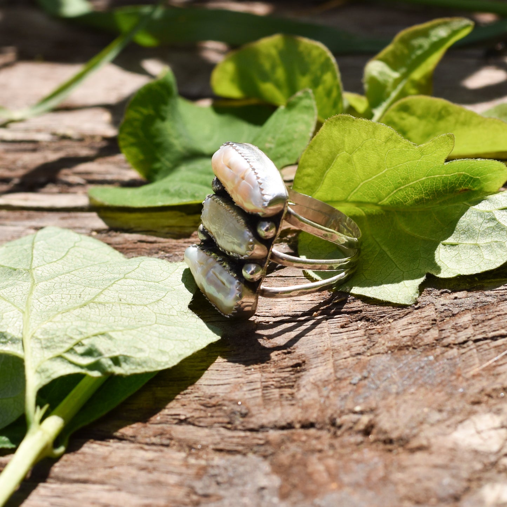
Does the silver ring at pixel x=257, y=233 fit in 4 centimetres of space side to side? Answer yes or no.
Yes
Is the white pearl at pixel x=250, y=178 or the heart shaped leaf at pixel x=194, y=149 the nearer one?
The white pearl
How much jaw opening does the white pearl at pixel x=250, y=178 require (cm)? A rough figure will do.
Around 1 centimetre
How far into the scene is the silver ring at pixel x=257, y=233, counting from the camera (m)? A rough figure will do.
Around 0.14 metres
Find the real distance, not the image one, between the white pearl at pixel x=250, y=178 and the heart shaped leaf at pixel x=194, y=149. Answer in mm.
Around 47 millimetres
